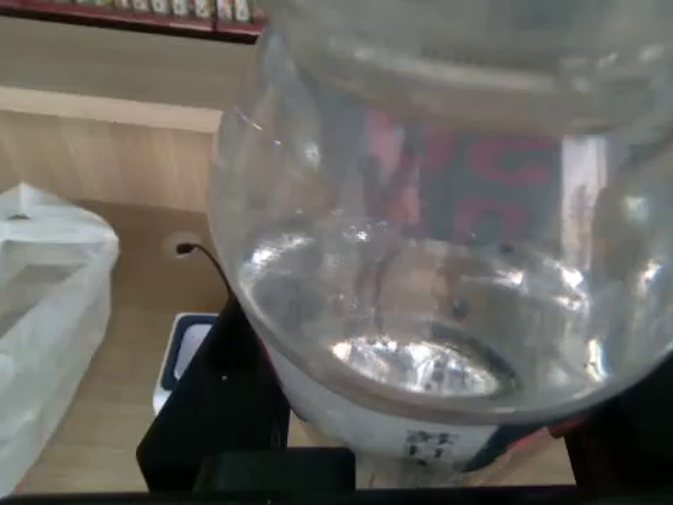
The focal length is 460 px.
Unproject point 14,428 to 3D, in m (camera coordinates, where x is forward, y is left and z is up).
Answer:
(0.433, 0.293, -0.161)

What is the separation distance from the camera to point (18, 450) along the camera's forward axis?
44.3 centimetres

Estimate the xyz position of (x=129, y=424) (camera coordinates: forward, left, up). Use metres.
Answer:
(0.497, 0.219, -0.183)

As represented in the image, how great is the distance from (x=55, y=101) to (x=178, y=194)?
28.8 cm

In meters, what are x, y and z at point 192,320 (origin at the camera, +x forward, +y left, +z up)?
(0.503, 0.154, -0.073)

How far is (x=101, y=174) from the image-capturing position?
735 millimetres

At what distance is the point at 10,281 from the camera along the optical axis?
0.541 metres

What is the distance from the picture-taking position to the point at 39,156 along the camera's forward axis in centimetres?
72.7

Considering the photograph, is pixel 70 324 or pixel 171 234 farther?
pixel 171 234

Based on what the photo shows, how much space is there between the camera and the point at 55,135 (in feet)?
2.284

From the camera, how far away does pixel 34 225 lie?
0.531 m

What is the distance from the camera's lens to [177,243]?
2.320 ft

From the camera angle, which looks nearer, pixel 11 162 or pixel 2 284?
pixel 2 284

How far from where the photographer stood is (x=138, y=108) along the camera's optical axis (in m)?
0.446

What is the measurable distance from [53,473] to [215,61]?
464 millimetres

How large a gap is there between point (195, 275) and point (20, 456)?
285 mm

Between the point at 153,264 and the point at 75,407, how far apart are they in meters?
0.224

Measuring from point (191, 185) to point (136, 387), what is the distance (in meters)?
0.323

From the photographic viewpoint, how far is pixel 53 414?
1.565ft

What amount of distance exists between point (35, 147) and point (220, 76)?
395 millimetres

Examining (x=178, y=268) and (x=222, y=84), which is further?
(x=178, y=268)
